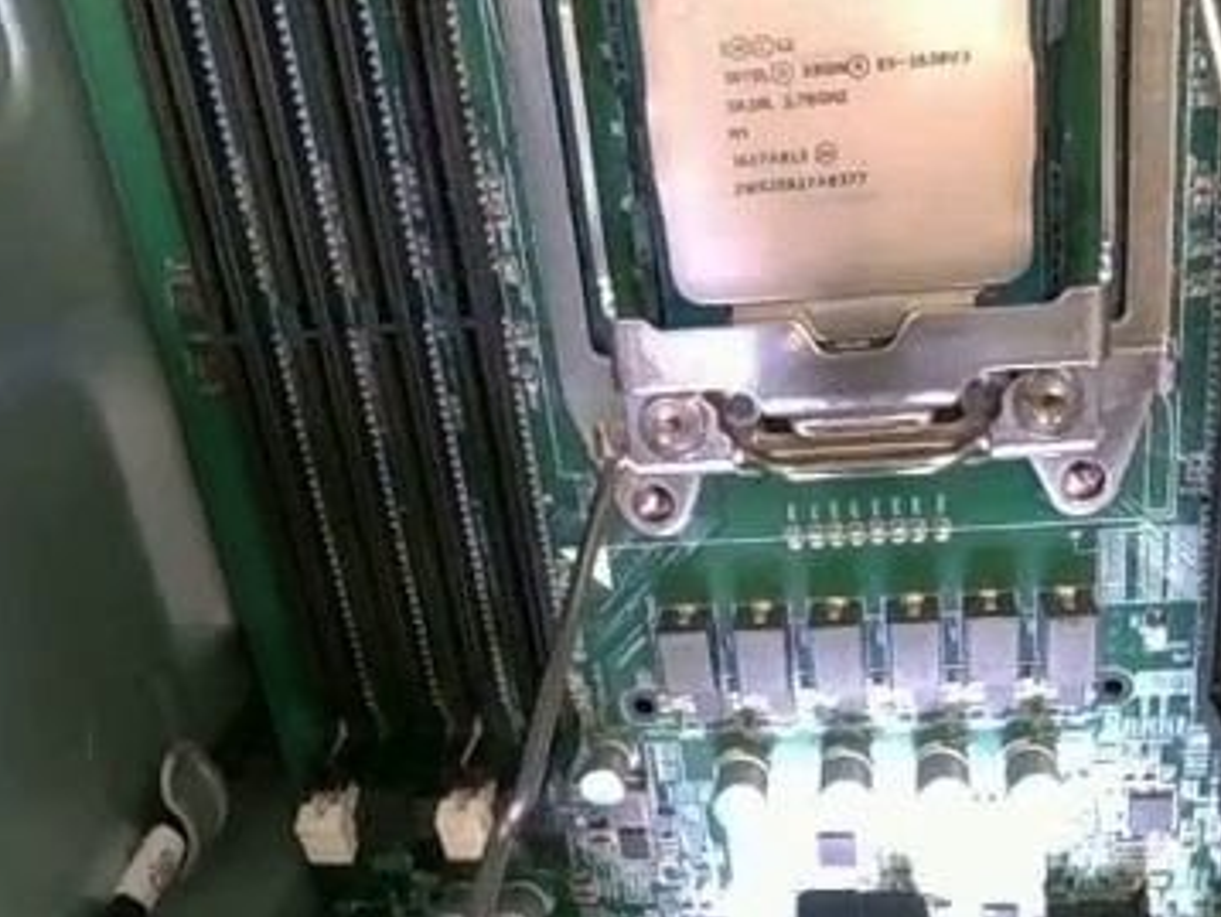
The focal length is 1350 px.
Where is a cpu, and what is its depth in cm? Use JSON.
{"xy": [837, 117], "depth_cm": 14.9}
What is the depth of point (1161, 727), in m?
0.19
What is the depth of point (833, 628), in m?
0.18
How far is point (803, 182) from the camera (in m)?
0.15
